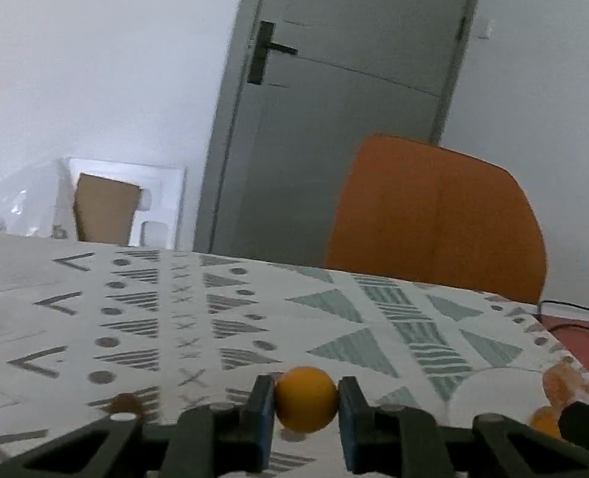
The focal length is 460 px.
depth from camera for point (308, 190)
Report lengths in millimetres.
About 1789 millimetres
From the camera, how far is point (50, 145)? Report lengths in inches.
About 60.2 inches
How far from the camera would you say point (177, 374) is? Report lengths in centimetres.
About 30.3 centimetres
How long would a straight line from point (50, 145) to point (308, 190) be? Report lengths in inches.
About 40.7 inches
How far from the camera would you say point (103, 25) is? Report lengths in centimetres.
About 141.7 centimetres
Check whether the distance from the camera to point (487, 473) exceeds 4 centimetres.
Yep
